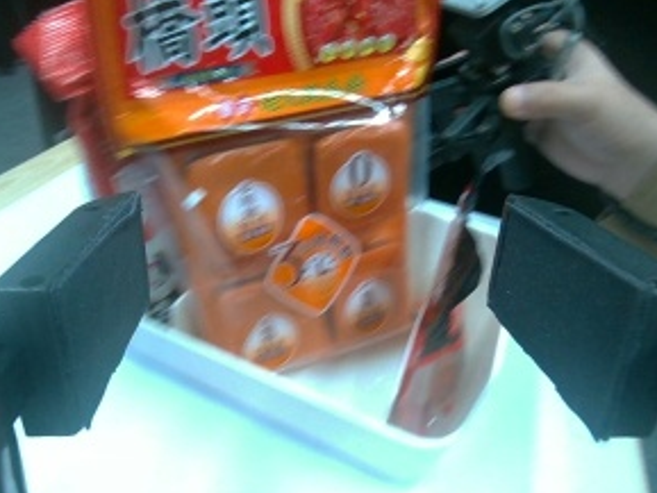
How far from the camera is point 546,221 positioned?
0.322ft

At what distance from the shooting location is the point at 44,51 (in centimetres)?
19.5

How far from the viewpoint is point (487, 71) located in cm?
36.7

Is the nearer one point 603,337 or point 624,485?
point 603,337

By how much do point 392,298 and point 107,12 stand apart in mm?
224

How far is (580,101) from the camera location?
1.143 feet

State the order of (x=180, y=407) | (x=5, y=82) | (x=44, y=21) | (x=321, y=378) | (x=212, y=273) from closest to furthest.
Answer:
(x=44, y=21) → (x=212, y=273) → (x=180, y=407) → (x=321, y=378) → (x=5, y=82)

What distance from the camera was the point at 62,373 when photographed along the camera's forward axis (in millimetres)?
70

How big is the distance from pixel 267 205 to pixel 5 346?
195 mm

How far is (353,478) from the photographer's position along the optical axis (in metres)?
0.274

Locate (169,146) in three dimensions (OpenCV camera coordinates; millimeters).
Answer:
(-76, -47, 229)

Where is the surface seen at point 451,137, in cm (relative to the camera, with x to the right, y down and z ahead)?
(8.3, -7.5, 34.6)

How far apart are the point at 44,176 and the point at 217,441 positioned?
36.1cm

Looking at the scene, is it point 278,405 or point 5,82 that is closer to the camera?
point 278,405

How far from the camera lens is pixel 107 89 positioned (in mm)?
208

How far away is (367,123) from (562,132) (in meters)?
0.179

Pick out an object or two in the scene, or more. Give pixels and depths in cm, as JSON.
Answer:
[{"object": "bag", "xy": [262, 44], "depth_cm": 23.6}, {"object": "packet", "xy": [437, 341], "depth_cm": 28.5}]

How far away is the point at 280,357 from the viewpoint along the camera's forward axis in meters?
0.294
